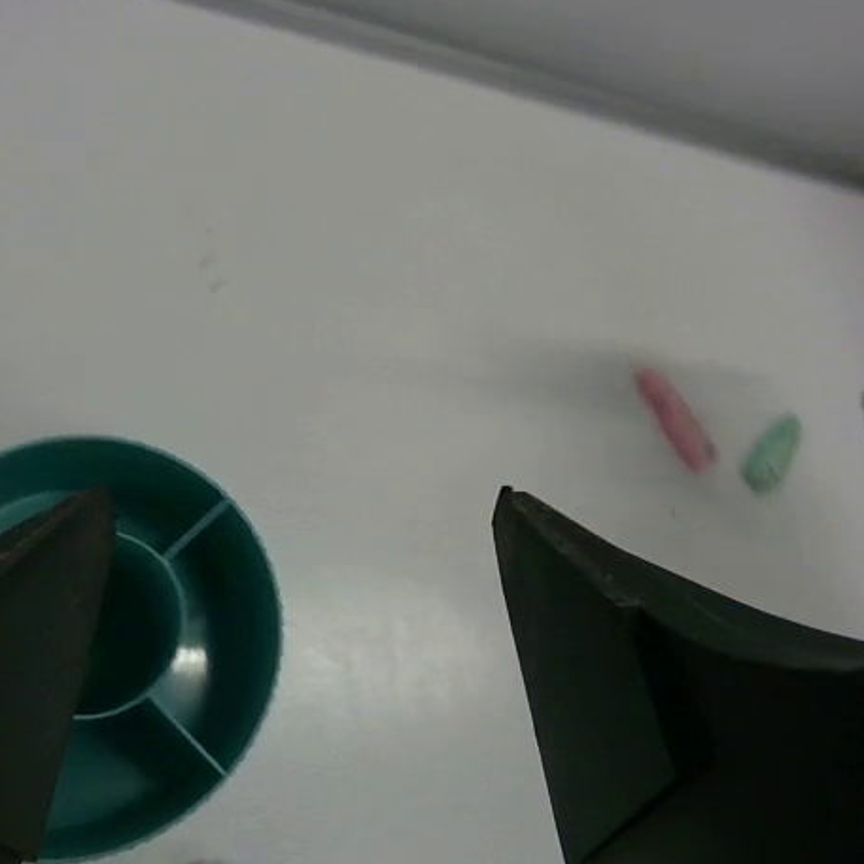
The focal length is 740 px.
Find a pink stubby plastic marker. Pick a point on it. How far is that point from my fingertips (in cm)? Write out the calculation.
Where the fingertips would meet: at (300, 507), depth ~ 14.9 cm
Pink stubby plastic marker: at (677, 422), depth ~ 54.7 cm
Ahead = object depth - fingertip depth = 54.7 - 14.9 = 39.8 cm
Right of the fingertips ~ 26.2 cm
Down from the fingertips ~ -1.3 cm
Total distance = sqrt(ahead**2 + right**2 + down**2) = sqrt(39.8**2 + 26.2**2 + (-1.3)**2) = 47.7 cm
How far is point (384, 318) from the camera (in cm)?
49.1
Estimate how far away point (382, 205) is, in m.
0.53
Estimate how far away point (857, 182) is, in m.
0.82
